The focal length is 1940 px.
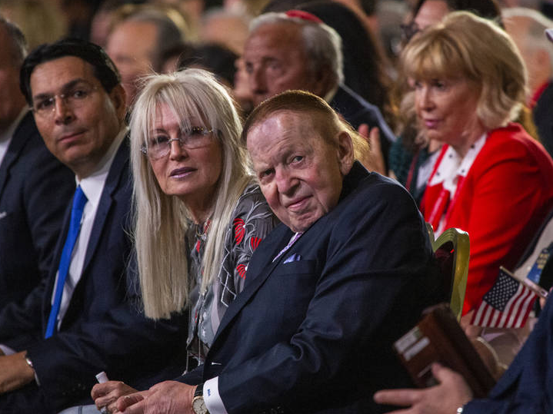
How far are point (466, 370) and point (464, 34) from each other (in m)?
2.92

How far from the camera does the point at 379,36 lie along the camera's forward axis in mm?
13171

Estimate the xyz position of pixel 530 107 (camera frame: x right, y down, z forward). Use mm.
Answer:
(1040, -410, 7956)

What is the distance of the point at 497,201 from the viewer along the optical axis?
21.4 feet

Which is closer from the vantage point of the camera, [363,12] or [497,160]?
[497,160]

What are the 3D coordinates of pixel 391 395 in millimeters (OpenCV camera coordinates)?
(245, 400, 4131)

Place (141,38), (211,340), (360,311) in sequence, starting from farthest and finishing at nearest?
(141,38)
(211,340)
(360,311)

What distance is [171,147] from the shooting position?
233 inches

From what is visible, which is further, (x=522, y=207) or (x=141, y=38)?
(x=141, y=38)

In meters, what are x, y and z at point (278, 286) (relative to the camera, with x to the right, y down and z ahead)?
(0.00, 0.20, 4.98)

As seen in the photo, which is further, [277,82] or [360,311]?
[277,82]

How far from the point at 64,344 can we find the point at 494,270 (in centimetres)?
145

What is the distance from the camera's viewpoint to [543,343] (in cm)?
388

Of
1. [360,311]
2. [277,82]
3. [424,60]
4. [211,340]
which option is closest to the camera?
[360,311]

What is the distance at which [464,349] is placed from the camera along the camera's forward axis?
4.14m

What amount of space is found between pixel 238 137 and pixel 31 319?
144 centimetres

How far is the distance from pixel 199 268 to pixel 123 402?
74 centimetres

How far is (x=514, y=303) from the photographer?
5504mm

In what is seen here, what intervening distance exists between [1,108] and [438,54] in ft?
6.36

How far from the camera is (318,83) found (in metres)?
8.29

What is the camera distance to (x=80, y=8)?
67.4 ft

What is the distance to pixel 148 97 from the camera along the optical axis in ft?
19.8

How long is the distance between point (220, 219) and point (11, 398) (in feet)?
3.73
